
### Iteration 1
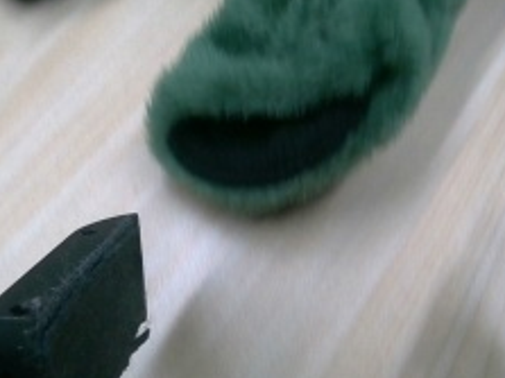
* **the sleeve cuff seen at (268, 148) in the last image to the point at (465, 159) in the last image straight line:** 0.05 m.

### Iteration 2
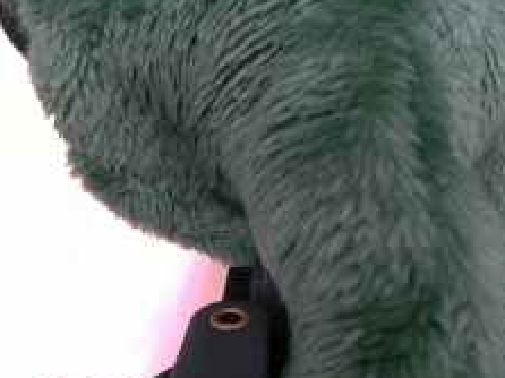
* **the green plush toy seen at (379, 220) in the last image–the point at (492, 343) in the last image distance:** 0.02 m.
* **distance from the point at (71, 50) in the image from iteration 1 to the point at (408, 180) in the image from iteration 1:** 0.11 m.
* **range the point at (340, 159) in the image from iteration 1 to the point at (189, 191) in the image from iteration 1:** 0.04 m.
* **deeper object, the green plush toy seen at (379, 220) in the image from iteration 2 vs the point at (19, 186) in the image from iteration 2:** The point at (19, 186) in the image from iteration 2.
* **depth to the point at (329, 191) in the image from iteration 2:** 0.07 m.
